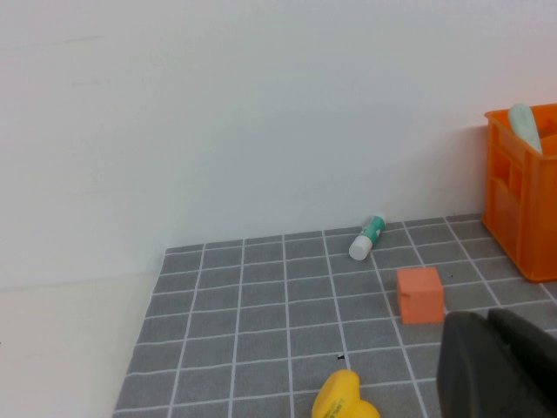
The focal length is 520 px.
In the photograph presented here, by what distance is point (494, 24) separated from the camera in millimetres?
554

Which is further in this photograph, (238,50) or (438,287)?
(238,50)

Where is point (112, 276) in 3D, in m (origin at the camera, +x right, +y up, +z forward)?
(-0.211, -0.079, 0.685)

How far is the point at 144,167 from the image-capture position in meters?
0.624

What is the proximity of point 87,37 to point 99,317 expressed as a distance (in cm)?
30.7

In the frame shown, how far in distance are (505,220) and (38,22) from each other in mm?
530

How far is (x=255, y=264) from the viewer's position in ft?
2.007

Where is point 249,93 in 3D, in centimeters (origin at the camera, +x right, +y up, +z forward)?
(-2.9, 13.6, 58.5)

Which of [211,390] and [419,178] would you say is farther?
[419,178]

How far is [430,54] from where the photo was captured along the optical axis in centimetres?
56.7

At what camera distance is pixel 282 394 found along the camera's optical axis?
16.90 inches

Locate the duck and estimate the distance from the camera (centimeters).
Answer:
(347,398), 37.0 centimeters

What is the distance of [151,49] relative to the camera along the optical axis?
56.5 cm

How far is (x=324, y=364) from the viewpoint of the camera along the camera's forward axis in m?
0.453

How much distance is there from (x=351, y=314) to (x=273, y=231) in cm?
18.7

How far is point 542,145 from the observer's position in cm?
52.3

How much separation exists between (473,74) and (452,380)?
540 mm
